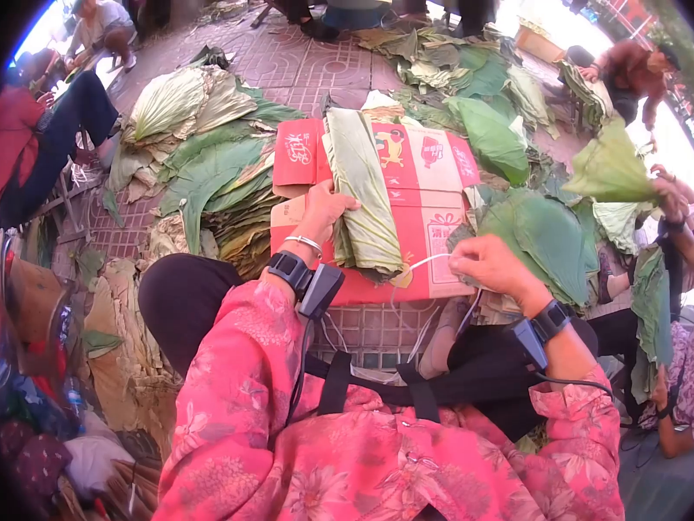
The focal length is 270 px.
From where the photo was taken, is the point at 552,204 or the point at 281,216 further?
the point at 552,204

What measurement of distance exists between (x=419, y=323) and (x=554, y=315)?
0.458 m

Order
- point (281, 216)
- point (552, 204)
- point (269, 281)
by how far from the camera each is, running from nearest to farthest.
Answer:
point (269, 281) → point (281, 216) → point (552, 204)

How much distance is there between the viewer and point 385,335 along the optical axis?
67.5cm

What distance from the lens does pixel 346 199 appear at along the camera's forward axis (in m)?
0.395

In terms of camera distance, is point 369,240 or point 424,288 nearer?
point 369,240

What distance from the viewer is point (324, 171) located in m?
0.488

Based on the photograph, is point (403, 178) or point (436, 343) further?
point (436, 343)

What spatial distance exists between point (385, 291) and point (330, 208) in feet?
0.609

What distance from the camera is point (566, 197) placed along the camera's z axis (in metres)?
0.765

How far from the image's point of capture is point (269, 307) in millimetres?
286

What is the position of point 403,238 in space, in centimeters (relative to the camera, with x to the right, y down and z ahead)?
(10.7, -4.1, 49.5)

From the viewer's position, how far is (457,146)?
56.9 cm

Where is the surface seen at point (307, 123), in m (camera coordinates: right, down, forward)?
(-0.089, -0.297, 0.518)

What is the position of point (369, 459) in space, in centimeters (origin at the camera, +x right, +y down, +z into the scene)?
(1.8, 17.9, 19.0)

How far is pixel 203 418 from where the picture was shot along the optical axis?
16.7 cm

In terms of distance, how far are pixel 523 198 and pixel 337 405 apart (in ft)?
1.934

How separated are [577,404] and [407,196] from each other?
17.98 inches

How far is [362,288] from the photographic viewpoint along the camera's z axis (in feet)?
1.534

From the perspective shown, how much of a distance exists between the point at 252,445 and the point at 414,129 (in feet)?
2.129

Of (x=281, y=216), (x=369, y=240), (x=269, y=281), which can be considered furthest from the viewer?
(x=281, y=216)

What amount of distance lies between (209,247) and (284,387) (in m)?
0.426

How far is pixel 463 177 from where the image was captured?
54.0cm
